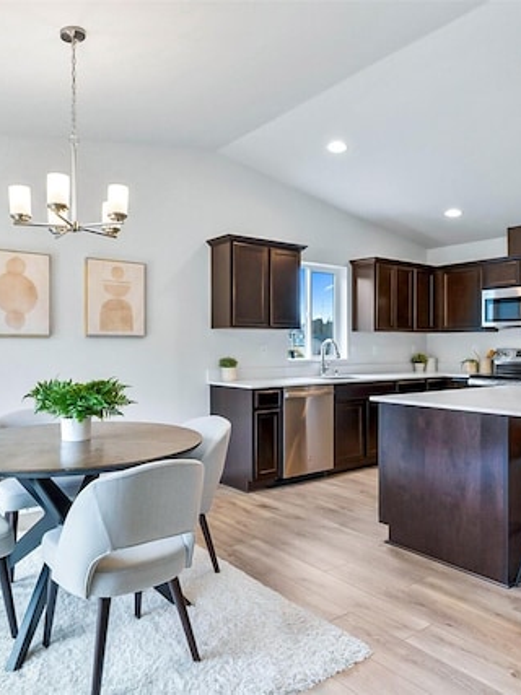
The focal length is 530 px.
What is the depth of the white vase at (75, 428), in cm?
244.9
